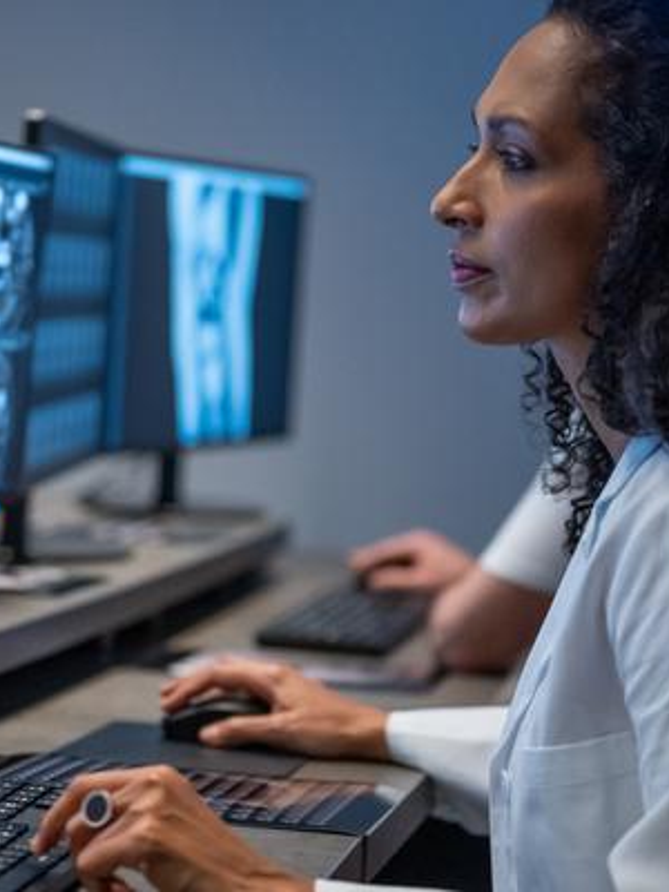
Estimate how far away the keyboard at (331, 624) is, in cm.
255.5
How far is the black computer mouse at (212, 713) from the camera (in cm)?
187.0
